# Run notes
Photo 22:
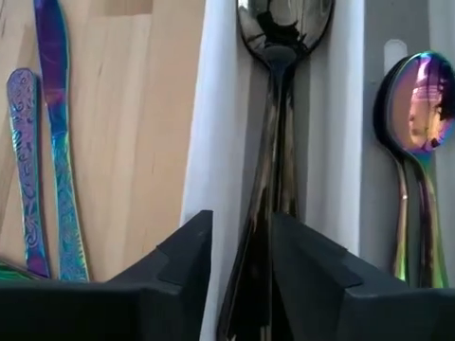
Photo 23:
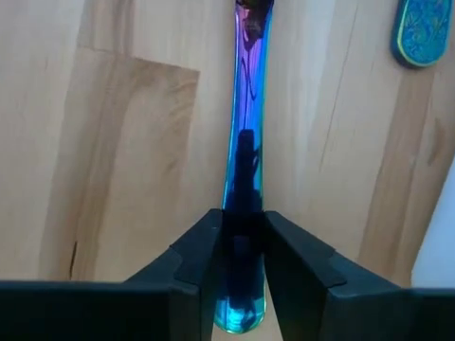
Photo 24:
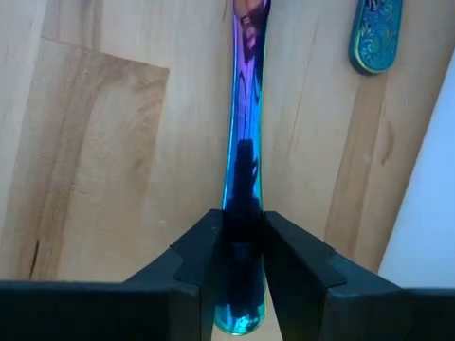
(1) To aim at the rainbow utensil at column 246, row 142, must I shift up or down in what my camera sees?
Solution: up
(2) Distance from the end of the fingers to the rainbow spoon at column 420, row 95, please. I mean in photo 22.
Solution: about 10.2 centimeters
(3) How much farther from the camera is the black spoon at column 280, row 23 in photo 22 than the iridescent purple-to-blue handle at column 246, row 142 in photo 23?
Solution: 4.3 centimeters
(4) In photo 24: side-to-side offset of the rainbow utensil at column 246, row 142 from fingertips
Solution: 0.1 centimeters to the right
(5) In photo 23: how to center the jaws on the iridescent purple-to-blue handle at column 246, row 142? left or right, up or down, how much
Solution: 0.1 centimeters to the right; 3.0 centimeters up
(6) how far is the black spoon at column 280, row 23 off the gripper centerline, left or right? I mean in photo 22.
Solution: 2.1 centimeters to the right
